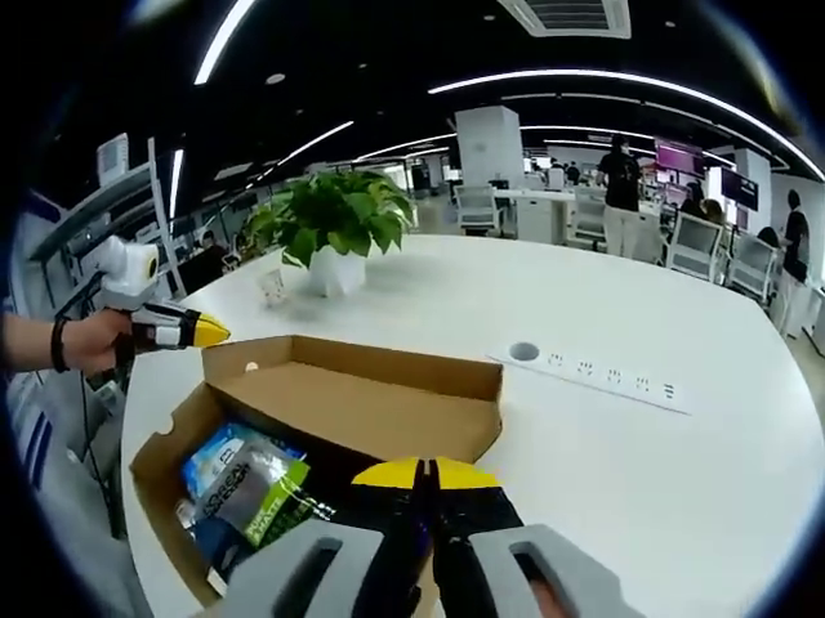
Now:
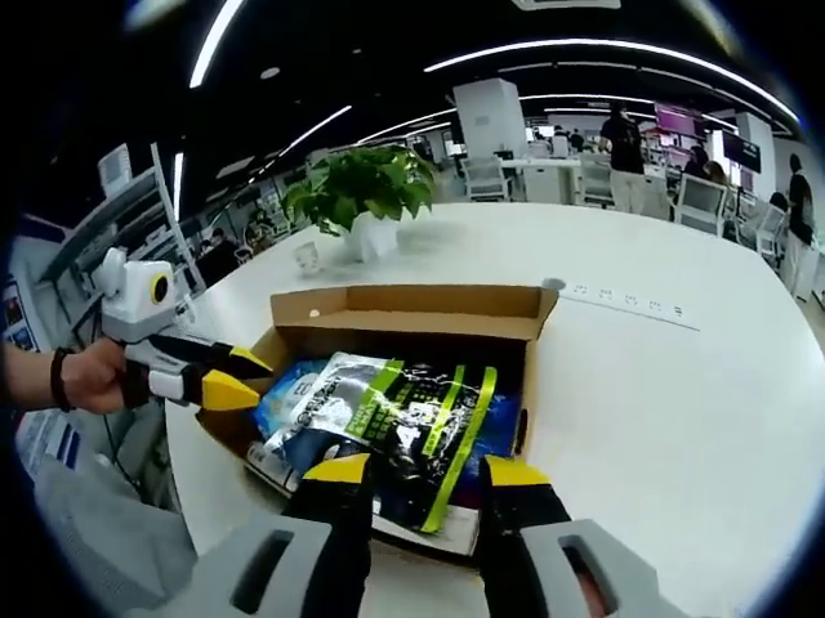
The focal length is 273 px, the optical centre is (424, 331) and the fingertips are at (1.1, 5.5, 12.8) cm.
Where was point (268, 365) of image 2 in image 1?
[189, 429]
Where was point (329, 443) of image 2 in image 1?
[229, 541]
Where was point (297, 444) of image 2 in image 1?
[205, 529]
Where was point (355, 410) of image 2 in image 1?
[257, 508]
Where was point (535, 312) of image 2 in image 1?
[495, 393]
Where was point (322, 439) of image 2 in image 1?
[227, 532]
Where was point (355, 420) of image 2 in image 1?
[254, 522]
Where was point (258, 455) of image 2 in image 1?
[186, 515]
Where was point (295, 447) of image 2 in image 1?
[204, 532]
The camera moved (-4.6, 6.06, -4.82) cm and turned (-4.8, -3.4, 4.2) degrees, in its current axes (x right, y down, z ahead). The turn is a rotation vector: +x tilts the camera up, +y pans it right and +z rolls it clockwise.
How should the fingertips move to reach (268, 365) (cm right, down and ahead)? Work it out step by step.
Same point in image 1: (189, 429)
Lens distortion: too large to triangulate
Depth ≈ 28.9 cm
Right of the camera ≈ -18.8 cm
Down from the camera ≈ 4.0 cm
From the fingertips = (right, down, depth) − fingertips = (-18.8, 4.0, 28.9) − (1.1, 5.5, 12.8) = (-19.9, -1.5, 16.1) cm
If I closed now, would that point be between the fingertips? no
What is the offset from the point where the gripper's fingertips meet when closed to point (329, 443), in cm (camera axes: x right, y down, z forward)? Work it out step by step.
Same point in image 1: (229, 541)
Lens distortion: too large to triangulate
Depth ≈ 17.5 cm
Right of the camera ≈ -6.8 cm
Down from the camera ≈ 8.0 cm
From the fingertips = (right, down, depth) − fingertips = (-6.8, 8.0, 17.5) − (1.1, 5.5, 12.8) = (-7.9, 2.5, 4.7) cm
If I closed now, would that point be between the fingertips? no
